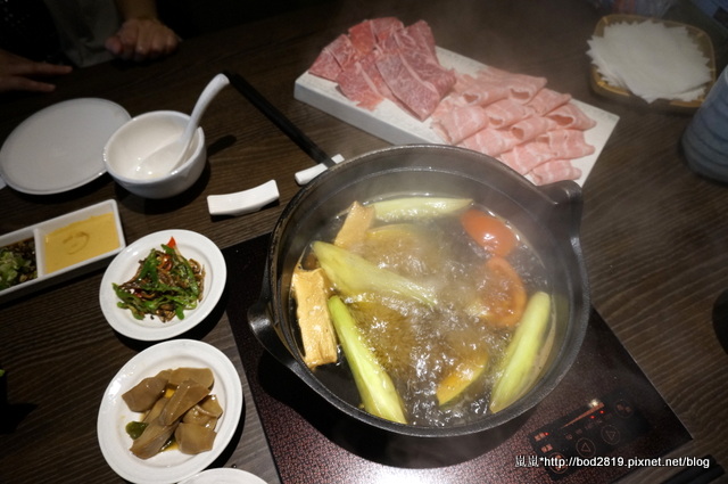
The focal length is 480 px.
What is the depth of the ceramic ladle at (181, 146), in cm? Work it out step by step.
Opposite edges: (229, 79), (143, 178)
Real span ~ 14.8 cm
Span in the image = sqrt((229 - 143)**2 + (178 - 79)**2) = 131 px
Depth = focal length * real span / span in the image = 480 * 14.8 / 131 = 54.2 cm
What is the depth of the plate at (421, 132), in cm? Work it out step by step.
Opposite edges: (306, 71), (609, 139)
Real span ~ 38.2 cm
Span in the image = sqrt((609 - 306)**2 + (139 - 71)**2) = 311 px
Depth = focal length * real span / span in the image = 480 * 38.2 / 311 = 59.0 cm
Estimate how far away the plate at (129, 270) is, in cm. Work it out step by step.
Opposite edges: (100, 285), (225, 285)
Real span ~ 12.4 cm
Span in the image = 225 - 100 = 125 px
Depth = focal length * real span / span in the image = 480 * 12.4 / 125 = 47.6 cm
